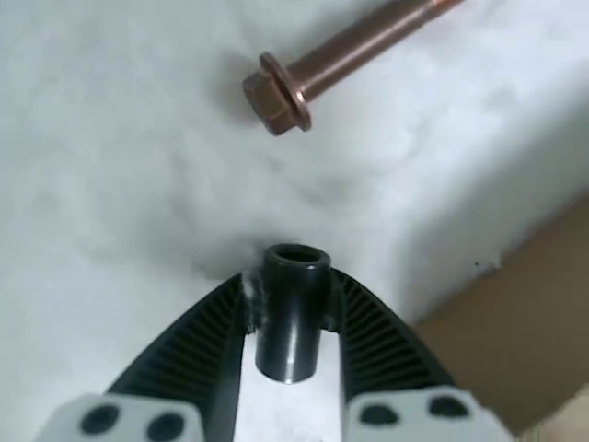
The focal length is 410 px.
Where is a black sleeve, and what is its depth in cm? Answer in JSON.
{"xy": [293, 324], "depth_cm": 12.3}
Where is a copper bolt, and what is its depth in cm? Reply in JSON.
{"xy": [304, 78], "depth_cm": 11.7}
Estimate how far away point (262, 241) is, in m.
0.145
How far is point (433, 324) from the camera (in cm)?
15.6
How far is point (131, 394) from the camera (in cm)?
8.5
